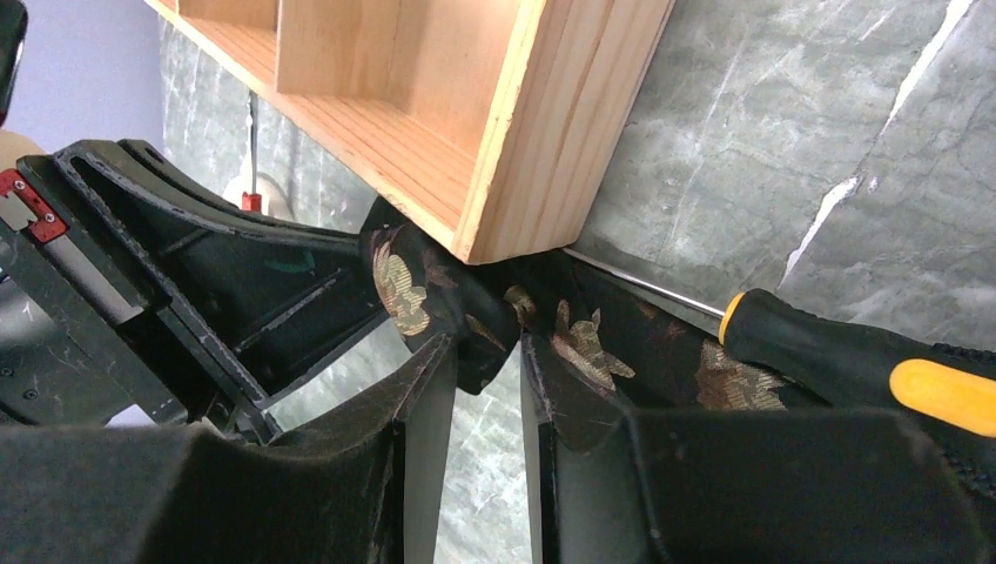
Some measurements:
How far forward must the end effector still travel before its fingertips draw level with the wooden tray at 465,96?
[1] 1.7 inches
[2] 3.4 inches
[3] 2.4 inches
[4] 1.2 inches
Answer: [2]
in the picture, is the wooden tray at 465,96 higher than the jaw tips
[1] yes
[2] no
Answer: [1]
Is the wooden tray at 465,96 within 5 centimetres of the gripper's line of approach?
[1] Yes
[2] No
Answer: [1]
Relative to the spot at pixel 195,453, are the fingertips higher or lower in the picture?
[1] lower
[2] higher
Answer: [2]
